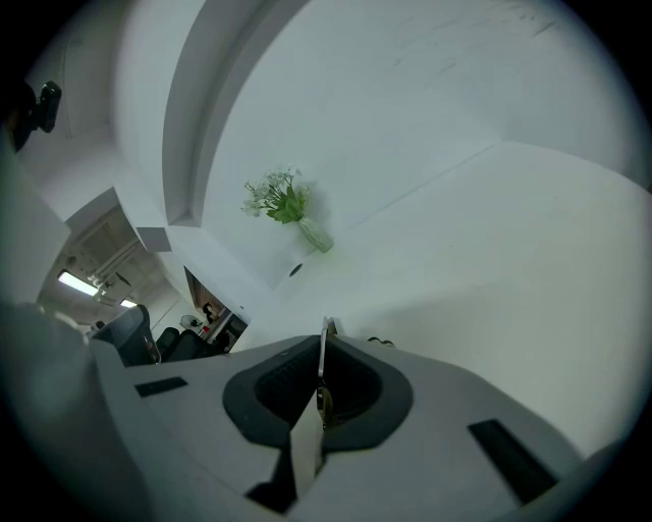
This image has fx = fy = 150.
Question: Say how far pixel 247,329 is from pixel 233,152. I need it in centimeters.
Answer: 64.8 cm

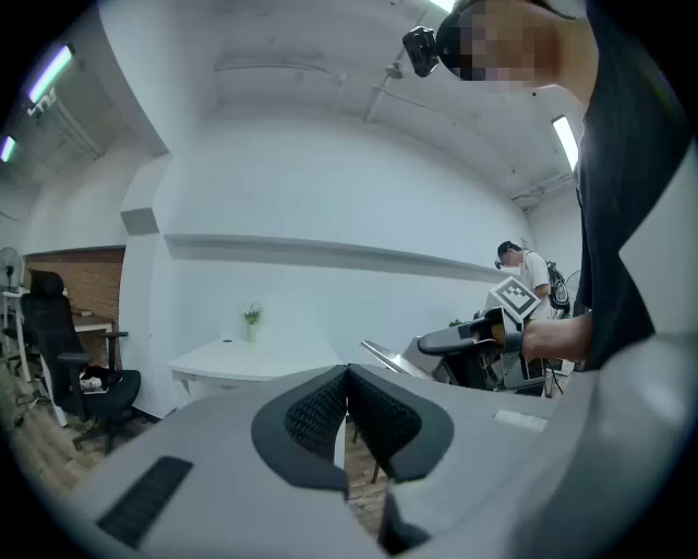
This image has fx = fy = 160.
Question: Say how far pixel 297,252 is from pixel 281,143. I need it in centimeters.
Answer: 108.0 cm

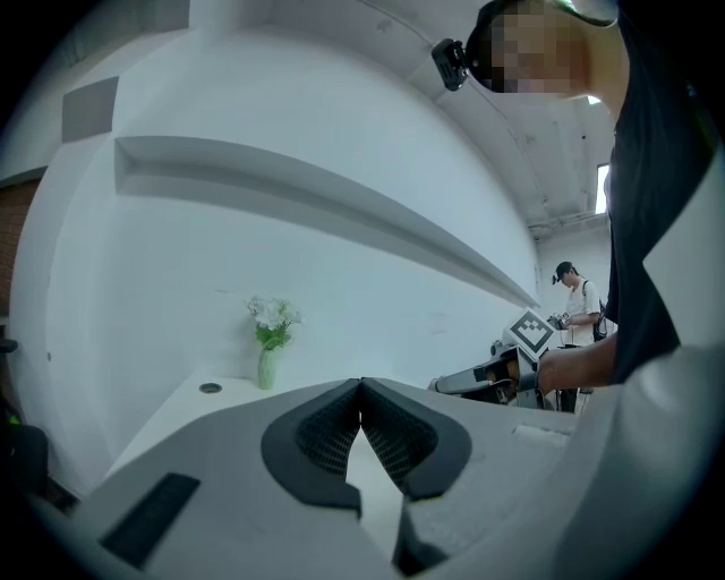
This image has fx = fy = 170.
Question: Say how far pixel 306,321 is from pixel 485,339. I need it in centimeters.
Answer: 156.9 cm

